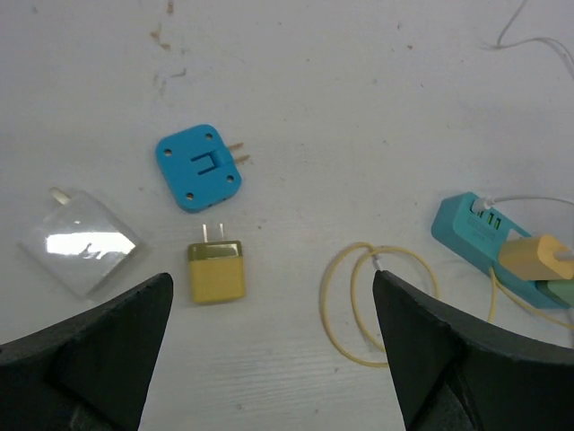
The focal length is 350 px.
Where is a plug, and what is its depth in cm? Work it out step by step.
Position in the image: (216, 260)
Endpoints: (190, 264), (242, 260)
Size in pixels = √((242 - 190)² + (264 - 260)²) = 52 px
Real size ≈ 3.9 cm
Depth = focal length × real size / size in pixels = 350 × 3.9 / 52 = 26.2 cm
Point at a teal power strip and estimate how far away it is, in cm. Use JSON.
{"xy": [473, 235], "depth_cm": 32.8}
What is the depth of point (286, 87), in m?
0.335
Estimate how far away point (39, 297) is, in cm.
24.6
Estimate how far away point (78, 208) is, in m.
0.241
